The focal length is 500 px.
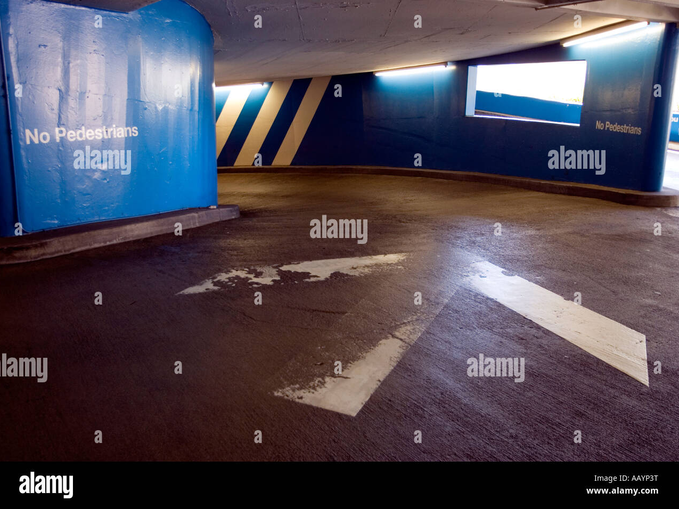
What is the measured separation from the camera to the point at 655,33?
349 inches

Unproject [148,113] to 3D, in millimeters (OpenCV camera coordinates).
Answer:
(-2732, -2025, 7148)

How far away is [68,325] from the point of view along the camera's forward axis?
395 centimetres

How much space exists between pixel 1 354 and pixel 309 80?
49.8ft

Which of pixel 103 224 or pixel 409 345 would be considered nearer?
pixel 409 345

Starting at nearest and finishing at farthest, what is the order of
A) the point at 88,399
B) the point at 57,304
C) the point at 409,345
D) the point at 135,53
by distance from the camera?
1. the point at 88,399
2. the point at 409,345
3. the point at 57,304
4. the point at 135,53

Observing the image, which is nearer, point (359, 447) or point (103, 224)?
point (359, 447)

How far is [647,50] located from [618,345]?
311 inches

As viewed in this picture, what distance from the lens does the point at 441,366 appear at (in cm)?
326

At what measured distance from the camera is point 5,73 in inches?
224

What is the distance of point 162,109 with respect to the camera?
732cm

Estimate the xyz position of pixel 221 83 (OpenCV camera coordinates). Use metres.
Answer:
(-4.22, -6.11, 17.82)

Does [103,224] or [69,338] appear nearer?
[69,338]

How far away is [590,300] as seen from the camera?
14.6 feet

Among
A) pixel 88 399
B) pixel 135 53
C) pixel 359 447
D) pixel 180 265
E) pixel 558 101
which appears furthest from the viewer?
pixel 558 101

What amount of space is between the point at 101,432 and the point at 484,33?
9.69 m

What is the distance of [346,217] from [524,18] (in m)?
4.49

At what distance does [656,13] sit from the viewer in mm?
8345

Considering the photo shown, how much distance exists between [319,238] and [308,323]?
3.08 metres

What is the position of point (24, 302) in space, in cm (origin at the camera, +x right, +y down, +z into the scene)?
(-280, 43, 444)

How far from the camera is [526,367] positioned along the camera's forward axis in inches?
127

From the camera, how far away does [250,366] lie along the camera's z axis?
3269 mm

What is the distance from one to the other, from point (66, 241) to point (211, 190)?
294 cm
